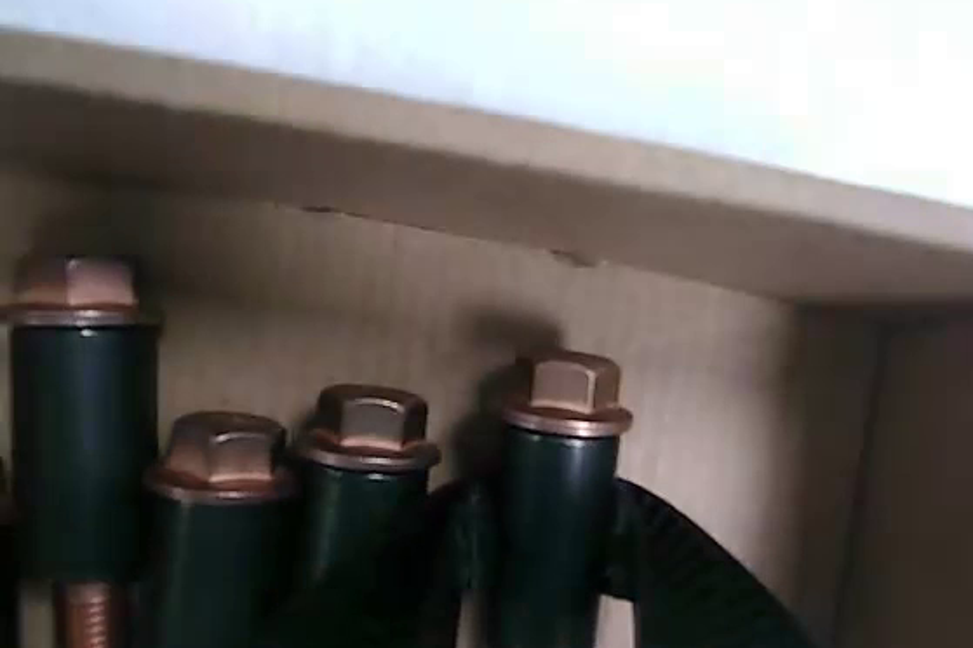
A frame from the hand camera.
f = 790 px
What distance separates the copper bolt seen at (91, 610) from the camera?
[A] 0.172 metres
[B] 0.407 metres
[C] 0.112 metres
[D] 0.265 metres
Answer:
[C]
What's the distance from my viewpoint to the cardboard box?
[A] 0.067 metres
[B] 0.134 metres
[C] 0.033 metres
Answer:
[B]
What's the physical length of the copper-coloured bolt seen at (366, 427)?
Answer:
0.018 metres.
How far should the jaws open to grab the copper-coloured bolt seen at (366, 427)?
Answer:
0.012 metres.
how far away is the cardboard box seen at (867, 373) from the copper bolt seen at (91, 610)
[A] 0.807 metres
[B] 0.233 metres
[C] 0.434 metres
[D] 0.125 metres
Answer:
[D]
